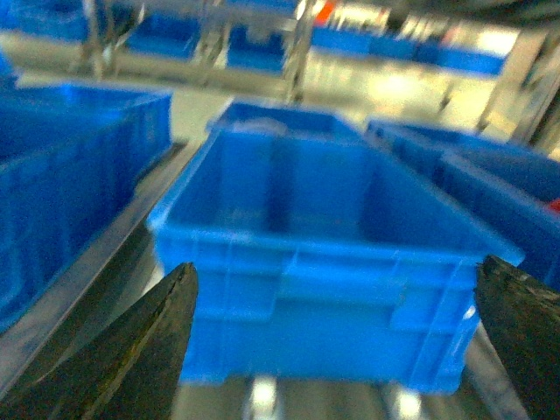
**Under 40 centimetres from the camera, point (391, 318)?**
yes

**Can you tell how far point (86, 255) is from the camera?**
47.3 centimetres

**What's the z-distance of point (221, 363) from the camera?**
32.3 centimetres

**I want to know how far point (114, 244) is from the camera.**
50.8 centimetres

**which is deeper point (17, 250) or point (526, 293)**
point (17, 250)

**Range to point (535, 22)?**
95.8 centimetres

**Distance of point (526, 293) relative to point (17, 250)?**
43.6 centimetres

